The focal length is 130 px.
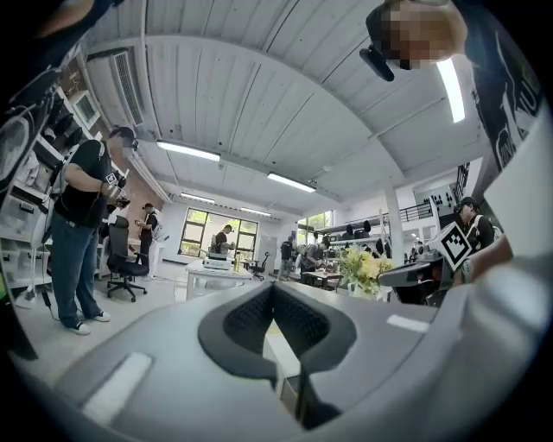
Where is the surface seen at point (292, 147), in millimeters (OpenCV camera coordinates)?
(370, -1424, 2375)

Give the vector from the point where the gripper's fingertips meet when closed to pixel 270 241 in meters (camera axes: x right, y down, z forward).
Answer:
(-0.169, 0.892, 5.255)

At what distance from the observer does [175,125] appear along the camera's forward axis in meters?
1.818

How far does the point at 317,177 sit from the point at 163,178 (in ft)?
15.954

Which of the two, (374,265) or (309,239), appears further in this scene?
(309,239)

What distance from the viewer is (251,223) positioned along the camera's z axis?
5466 mm

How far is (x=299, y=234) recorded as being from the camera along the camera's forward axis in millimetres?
5285

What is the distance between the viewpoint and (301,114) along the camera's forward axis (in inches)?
65.69

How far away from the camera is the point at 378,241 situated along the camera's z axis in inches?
89.10

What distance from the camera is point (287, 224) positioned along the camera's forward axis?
5.617 m

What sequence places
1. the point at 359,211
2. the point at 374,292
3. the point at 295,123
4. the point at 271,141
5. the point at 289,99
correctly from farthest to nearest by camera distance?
the point at 359,211 > the point at 271,141 > the point at 295,123 > the point at 289,99 > the point at 374,292

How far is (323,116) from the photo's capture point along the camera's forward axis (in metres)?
1.628

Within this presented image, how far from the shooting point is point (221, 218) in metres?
5.390

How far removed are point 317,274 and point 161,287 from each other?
135.89 inches

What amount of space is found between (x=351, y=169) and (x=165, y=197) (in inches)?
248.79

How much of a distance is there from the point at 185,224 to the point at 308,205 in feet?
17.313

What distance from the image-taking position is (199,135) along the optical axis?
6.938ft

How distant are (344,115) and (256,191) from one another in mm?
3363

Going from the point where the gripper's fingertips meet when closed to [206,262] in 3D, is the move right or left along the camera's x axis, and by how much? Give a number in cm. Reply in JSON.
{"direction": "left", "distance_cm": 69.0}

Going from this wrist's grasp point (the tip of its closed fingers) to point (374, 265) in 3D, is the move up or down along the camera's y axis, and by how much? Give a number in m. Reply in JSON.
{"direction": "down", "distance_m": 0.102}

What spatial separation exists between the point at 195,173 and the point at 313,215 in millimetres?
4400

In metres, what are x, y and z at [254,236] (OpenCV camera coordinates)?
(-0.820, 0.774, 5.417)

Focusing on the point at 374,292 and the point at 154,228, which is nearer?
the point at 374,292

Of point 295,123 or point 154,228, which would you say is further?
point 154,228

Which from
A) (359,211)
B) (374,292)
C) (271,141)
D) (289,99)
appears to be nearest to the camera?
(374,292)

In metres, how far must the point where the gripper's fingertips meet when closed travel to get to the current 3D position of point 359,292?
0.422

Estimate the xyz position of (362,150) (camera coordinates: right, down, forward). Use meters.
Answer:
(1.749, -1.348, 2.103)
